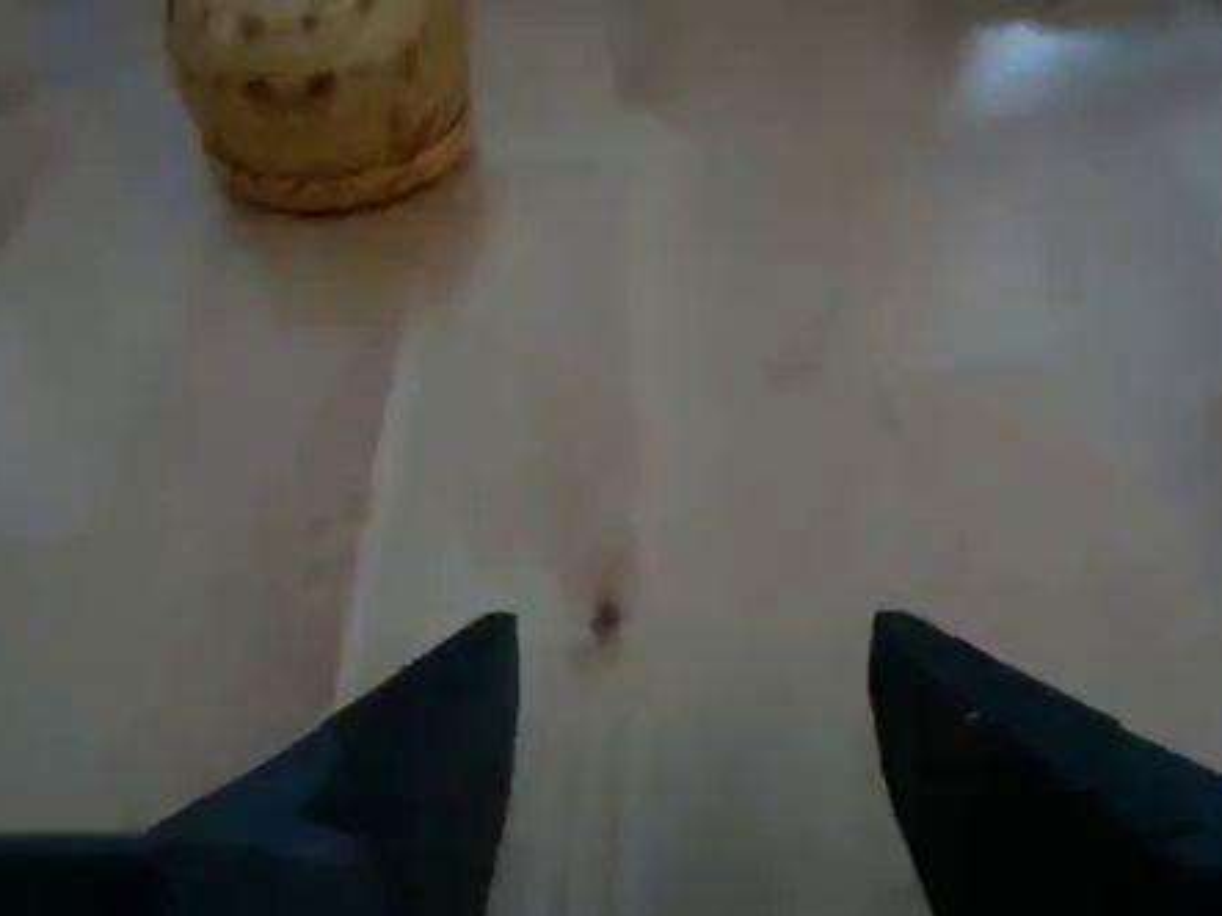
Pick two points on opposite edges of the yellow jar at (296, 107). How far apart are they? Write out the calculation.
True span ≈ 6.0 cm
Endpoints: (188, 107), (470, 107)
Apparent span = 470 - 188 = 282 px
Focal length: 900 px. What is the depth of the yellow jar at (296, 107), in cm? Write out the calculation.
Distance = focal length · true span / apparent span = 900 · 6.0 / 282 = 19.1 cm
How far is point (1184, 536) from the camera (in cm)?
14.0
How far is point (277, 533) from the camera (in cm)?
13.9
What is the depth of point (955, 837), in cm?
8.2
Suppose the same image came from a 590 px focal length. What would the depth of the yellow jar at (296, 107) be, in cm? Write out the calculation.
Distance = focal length · true span / apparent span = 590 · 6.0 / 282 = 12.6 cm
